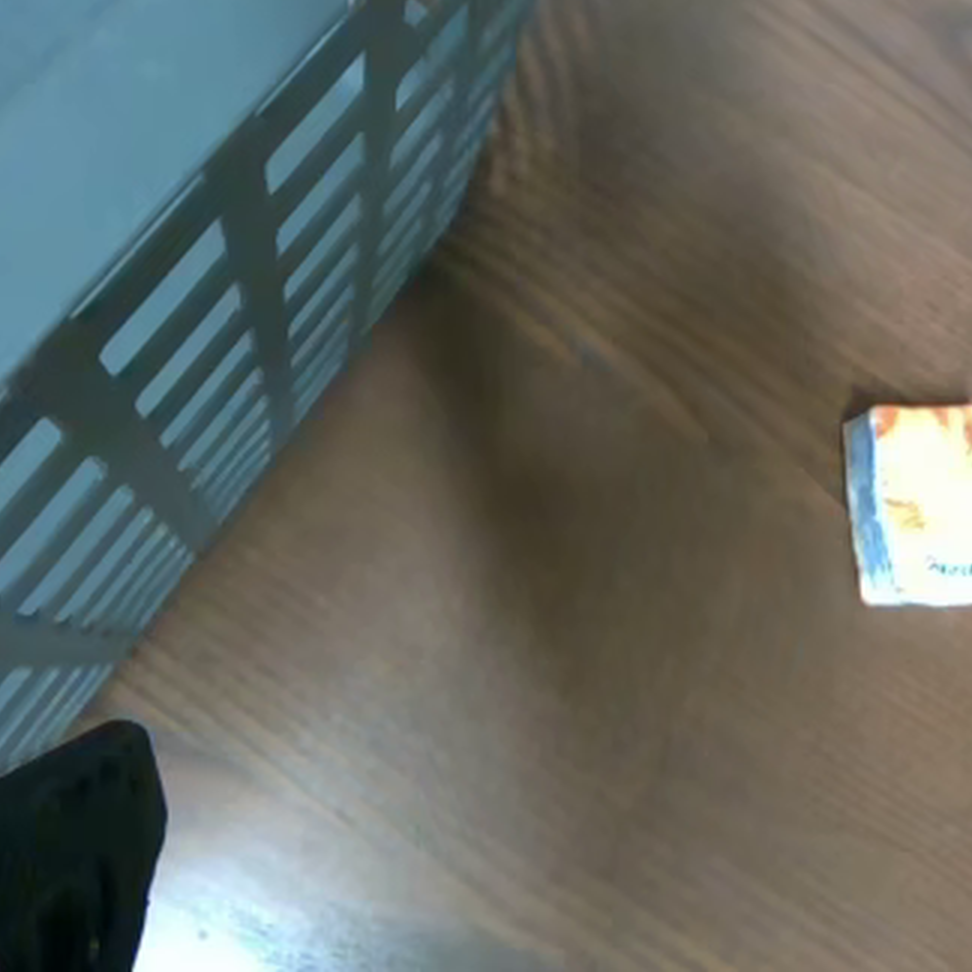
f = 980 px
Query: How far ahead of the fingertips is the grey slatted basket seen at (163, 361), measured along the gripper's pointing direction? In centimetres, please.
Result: approximately 7.9 cm
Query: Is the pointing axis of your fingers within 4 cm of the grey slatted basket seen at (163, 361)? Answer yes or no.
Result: no
